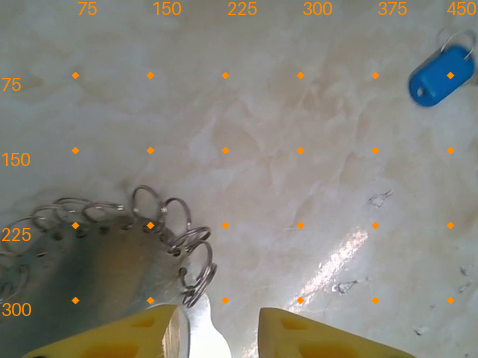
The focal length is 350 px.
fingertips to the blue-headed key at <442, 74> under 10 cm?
no

